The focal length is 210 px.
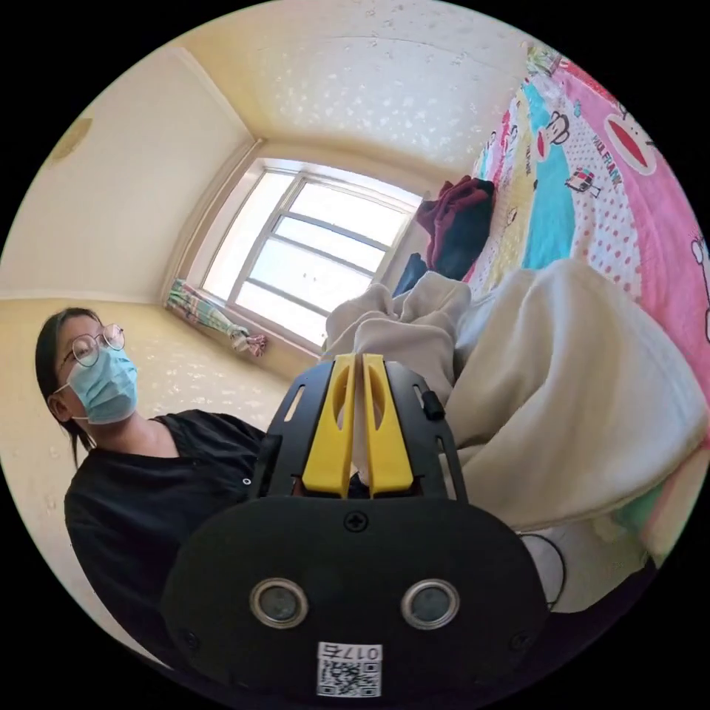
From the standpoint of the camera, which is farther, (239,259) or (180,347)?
(239,259)

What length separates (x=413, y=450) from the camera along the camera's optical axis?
0.222 ft

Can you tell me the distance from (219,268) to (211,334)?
2.680ft

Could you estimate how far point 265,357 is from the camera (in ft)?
5.534

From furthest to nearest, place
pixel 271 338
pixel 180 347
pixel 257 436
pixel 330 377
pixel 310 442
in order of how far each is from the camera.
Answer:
pixel 271 338
pixel 180 347
pixel 257 436
pixel 330 377
pixel 310 442

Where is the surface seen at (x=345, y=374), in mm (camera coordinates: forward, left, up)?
(106, 6, -6)

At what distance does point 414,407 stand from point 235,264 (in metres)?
2.400

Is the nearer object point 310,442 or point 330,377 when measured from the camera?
point 310,442

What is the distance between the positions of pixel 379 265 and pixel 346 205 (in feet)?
2.285

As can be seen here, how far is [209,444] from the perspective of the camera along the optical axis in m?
0.325

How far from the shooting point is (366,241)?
1663mm

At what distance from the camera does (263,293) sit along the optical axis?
6.007ft

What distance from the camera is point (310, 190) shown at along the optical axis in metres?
1.656

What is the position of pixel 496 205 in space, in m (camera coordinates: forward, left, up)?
(0.431, -0.423, 0.469)

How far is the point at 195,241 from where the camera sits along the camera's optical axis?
1.586 metres

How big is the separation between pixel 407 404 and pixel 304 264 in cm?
197.9

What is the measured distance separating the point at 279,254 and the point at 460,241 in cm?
178.7

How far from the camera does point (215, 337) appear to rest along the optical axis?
1625mm

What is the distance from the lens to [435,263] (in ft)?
2.004

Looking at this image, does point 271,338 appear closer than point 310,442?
No

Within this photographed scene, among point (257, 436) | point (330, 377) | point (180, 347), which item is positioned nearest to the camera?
point (330, 377)

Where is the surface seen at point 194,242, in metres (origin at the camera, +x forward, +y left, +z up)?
(1.589, 1.712, 1.263)
